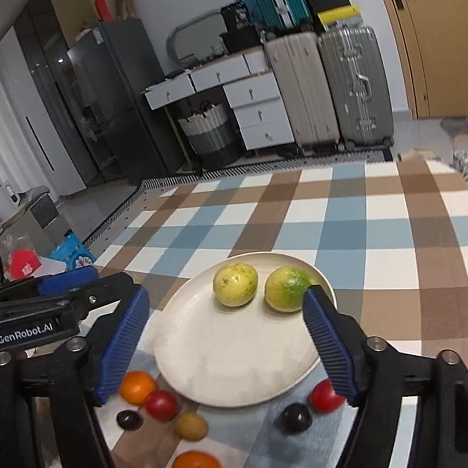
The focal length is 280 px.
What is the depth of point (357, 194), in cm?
42.2
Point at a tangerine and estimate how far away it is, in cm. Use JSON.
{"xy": [136, 385], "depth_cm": 22.9}
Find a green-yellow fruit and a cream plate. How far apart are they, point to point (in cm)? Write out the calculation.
Green-yellow fruit: at (236, 280), depth ≈ 29.2 cm
Cream plate: at (218, 354), depth ≈ 26.7 cm
Offset across the image ≈ 8.0 cm
Depth offset = 29.2 - 26.7 = 2.5 cm
Distance = sqrt(offset across the image^2 + depth offset^2) = sqrt(8.0^2 + 2.5^2) = 8.4 cm
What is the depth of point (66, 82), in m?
2.10
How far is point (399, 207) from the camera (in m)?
0.36
